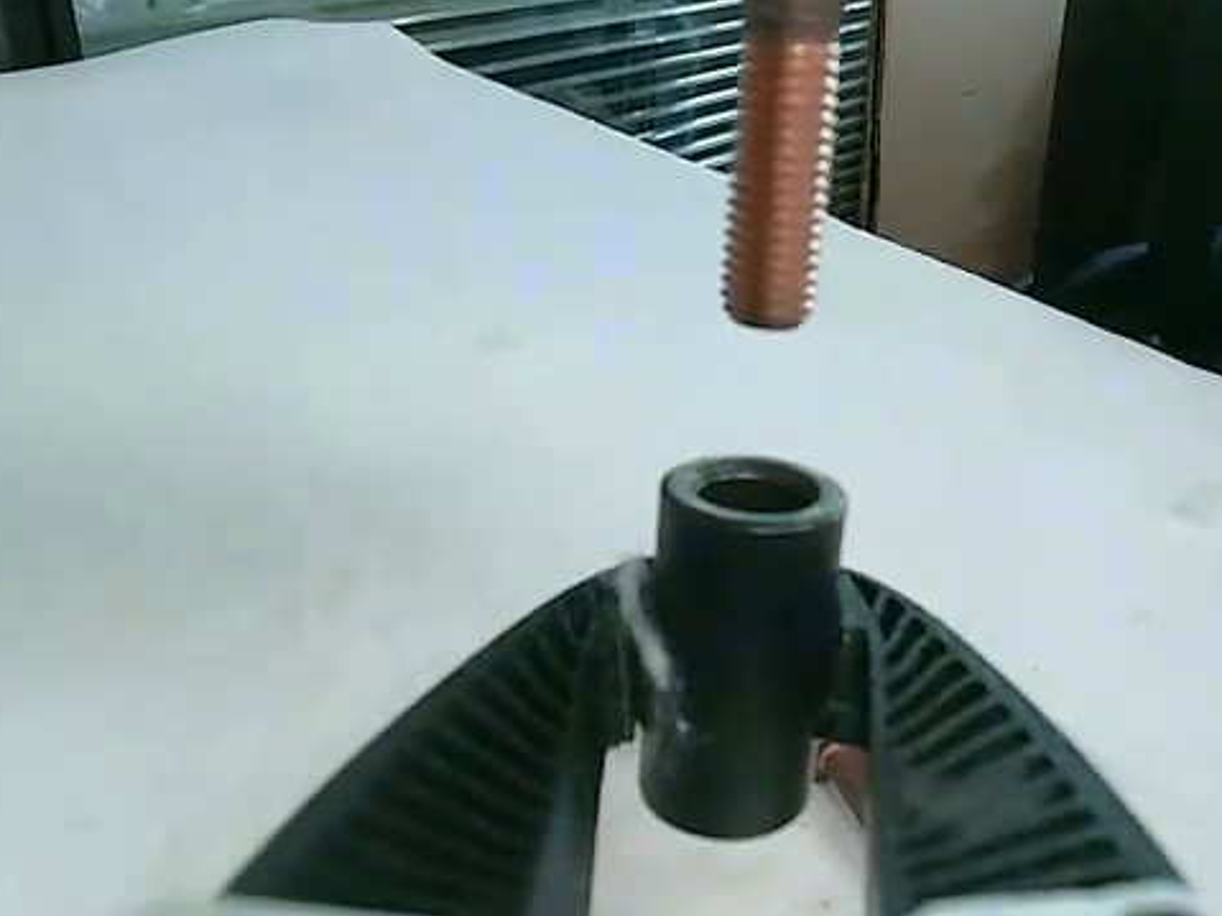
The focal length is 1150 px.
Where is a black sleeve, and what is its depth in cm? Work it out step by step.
Pixel: (746, 639)
Endpoints: (732, 458), (732, 838)
Apparent size = 838 - 458 = 380 px
Real size: about 4.1 cm
Depth = focal length * real size / apparent size = 1150 * 4.1 / 380 = 12.4 cm
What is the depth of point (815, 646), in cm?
12.1
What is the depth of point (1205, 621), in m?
0.337
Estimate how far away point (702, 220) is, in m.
0.536
